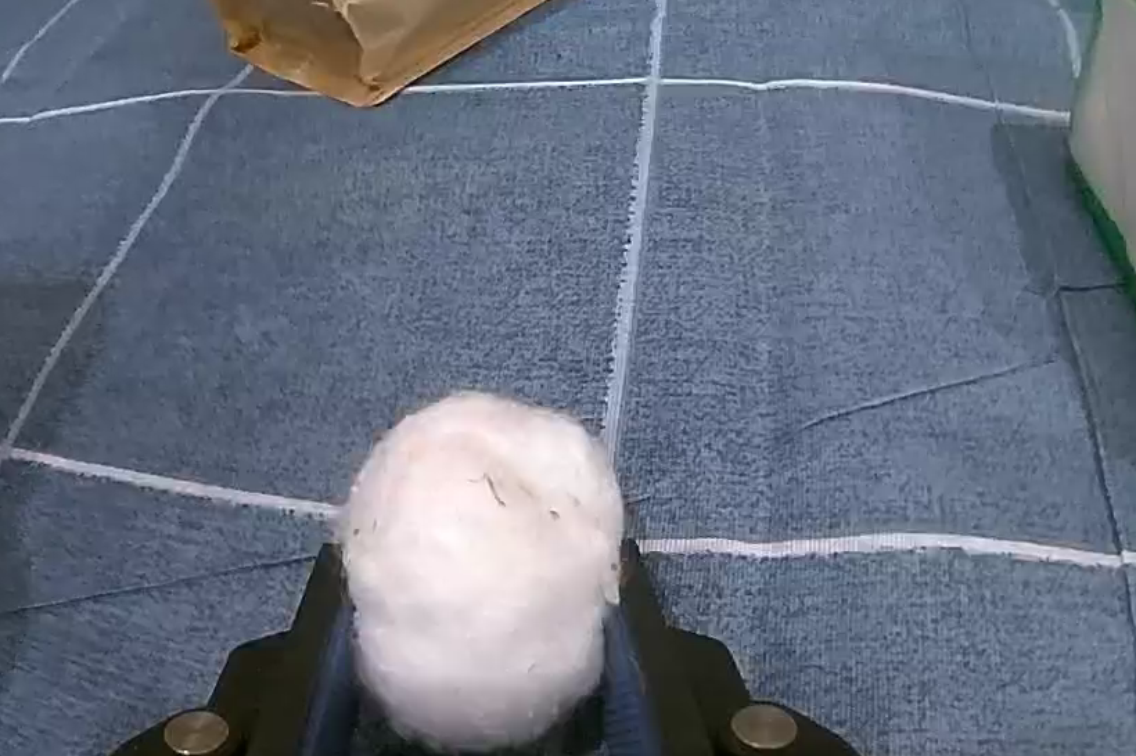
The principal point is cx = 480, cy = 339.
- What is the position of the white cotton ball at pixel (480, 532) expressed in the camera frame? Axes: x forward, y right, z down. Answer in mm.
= (97, 0, 21)
